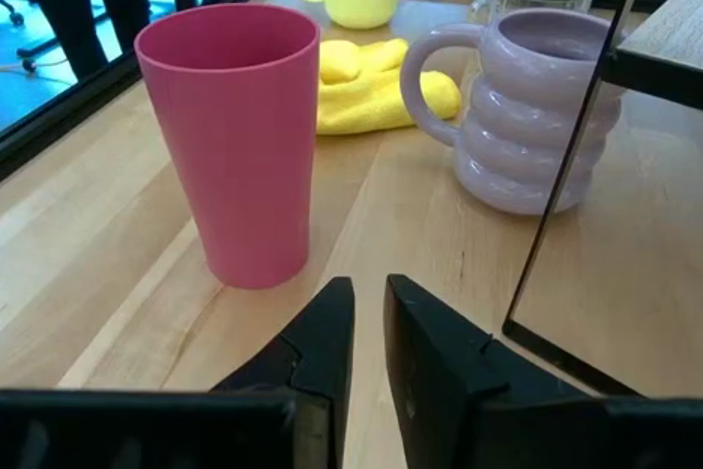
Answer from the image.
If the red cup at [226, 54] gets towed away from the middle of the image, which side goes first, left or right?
left
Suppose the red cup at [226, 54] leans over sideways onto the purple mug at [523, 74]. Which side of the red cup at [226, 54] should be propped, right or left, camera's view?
right
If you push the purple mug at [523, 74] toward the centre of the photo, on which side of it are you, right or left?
right
